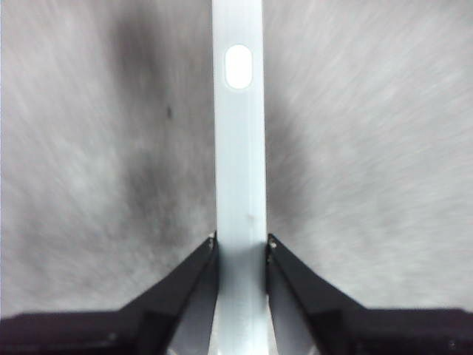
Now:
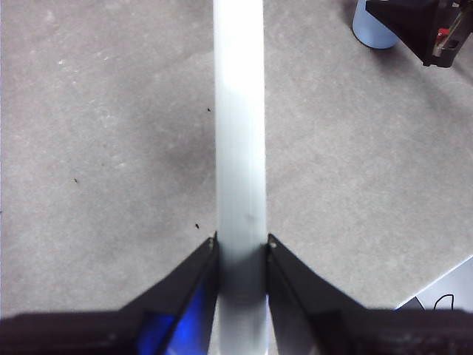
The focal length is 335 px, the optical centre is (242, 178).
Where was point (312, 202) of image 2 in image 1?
hidden
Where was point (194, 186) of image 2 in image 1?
[114, 273]
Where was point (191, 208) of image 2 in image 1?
hidden
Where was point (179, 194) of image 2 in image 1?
[83, 287]
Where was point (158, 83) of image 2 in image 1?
[72, 37]
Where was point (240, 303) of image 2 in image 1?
moved
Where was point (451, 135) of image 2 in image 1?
out of view
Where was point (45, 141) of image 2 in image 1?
out of view
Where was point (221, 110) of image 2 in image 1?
moved
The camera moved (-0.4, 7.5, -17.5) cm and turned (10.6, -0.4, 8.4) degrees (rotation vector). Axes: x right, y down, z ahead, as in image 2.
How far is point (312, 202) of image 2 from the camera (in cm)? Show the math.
Same point in image 1: hidden, so can't triangulate
Depth ≈ 32.3 cm
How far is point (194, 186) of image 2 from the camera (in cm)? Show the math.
Same point in image 1: (114, 273)
Lens distortion: small
With the camera's turn undone = (114, 273) rotated by (-10.6, 0.4, -8.4) degrees = (128, 364)
Disparity in y = 364 − 186 = 178 px
Pixels from centre = 364 − 178 = 186 px
Depth = (focal length × move down − pixels from centre × move ahead) ÷ disparity = (335 × 7.5 − 186 × (-17.5)) ÷ 178 = (2512.5 − (-3255)) ÷ 178 = 5767.5 ÷ 178 = 32.4 cm
